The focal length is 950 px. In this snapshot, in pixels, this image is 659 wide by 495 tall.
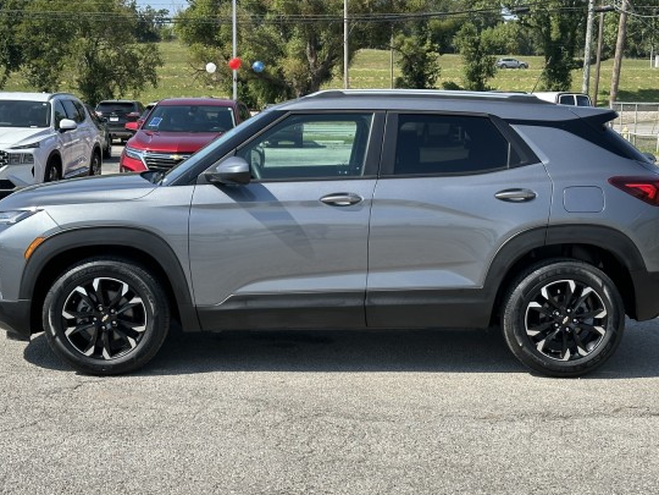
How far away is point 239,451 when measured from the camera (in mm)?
4679

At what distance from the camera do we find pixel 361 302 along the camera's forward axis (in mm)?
5884

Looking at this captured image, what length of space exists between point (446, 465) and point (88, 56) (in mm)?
57771

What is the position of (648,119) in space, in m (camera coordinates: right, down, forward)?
(20.14, -8.09, 59.86)

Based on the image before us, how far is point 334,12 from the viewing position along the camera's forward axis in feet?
225

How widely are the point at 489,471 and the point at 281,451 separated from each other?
1023 mm

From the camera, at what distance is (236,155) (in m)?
5.91

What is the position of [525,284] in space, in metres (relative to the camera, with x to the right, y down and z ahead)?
(1.22, 0.23, 5.90)

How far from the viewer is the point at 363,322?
5.95 metres

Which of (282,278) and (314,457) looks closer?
(314,457)

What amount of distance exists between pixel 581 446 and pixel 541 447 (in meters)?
0.21

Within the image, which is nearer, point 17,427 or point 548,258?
point 17,427

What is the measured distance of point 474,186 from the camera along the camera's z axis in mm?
5901

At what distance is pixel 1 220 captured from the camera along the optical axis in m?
6.06

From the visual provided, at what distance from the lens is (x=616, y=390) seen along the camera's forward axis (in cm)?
578

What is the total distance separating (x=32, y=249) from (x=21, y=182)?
8.39 meters

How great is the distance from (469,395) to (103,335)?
7.49 feet

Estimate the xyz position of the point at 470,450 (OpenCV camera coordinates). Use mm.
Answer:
(705, 1014, 4725)

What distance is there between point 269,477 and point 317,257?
181 cm

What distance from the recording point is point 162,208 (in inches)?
231

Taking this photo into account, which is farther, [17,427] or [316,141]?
[316,141]
